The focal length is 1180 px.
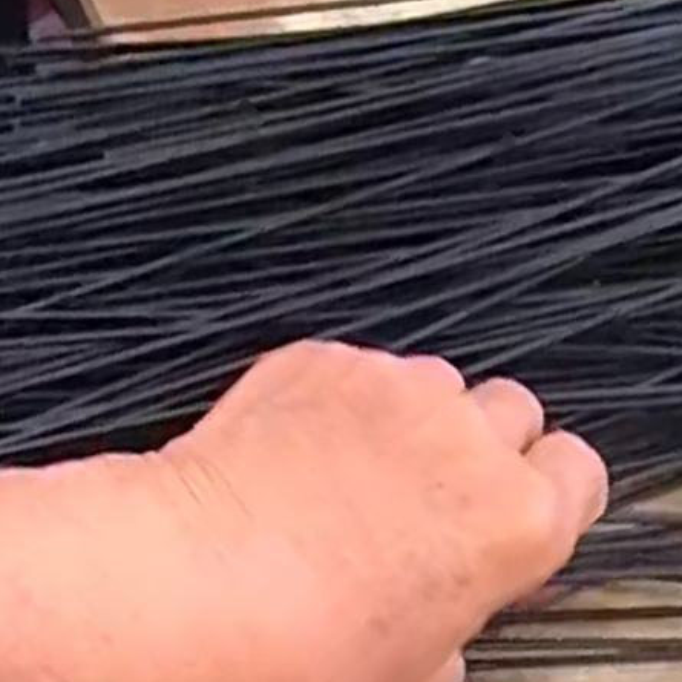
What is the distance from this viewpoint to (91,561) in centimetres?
19.9

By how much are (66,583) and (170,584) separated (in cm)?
1.8

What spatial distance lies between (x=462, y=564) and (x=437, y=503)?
1.3cm

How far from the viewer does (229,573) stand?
202 mm

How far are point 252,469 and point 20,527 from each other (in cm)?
4.4

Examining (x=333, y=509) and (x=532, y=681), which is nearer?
(x=333, y=509)

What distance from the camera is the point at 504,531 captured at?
0.22 metres

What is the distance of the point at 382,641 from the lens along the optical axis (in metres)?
0.21

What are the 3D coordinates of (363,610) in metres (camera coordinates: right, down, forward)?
(0.004, 0.048, 0.208)

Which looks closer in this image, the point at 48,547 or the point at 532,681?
the point at 48,547

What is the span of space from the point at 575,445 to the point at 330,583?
8.5 cm

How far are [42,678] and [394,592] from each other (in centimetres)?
6.3

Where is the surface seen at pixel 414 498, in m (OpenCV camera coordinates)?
(0.014, 0.030, 0.222)

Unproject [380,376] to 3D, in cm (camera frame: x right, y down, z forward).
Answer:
(0.8, 0.7, 24.2)

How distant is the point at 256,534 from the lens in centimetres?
20.9

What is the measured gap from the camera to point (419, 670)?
0.728 feet

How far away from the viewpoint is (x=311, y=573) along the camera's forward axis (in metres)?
0.21

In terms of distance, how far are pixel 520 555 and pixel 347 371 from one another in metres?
0.05

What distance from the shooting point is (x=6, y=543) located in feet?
0.66

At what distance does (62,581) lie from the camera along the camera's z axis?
7.74 inches
